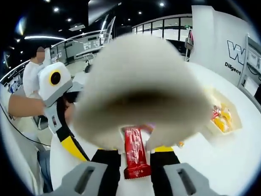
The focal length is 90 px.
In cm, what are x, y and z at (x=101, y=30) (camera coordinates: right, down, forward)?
(-180.5, -412.0, 401.1)

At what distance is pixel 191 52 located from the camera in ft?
5.87

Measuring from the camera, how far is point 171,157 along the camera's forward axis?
0.06 meters

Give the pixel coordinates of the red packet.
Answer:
(135, 154)

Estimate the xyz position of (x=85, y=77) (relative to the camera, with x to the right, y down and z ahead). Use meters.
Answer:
(-0.231, -0.104, 0.399)

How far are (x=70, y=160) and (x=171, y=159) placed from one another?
0.16m

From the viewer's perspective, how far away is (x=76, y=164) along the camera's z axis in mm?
95

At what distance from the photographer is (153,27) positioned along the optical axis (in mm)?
3333

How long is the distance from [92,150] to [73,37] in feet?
20.00

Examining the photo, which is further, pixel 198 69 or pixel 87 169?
pixel 198 69

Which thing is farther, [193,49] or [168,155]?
[193,49]

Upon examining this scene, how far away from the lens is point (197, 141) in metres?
0.12

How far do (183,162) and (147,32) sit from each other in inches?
213.96

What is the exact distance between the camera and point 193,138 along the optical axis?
124mm

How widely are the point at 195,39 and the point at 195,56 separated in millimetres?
491

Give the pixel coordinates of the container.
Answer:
(223,118)

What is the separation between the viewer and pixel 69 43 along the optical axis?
364.3 centimetres

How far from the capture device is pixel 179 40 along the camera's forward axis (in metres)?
2.51

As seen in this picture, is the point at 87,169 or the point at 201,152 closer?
the point at 87,169
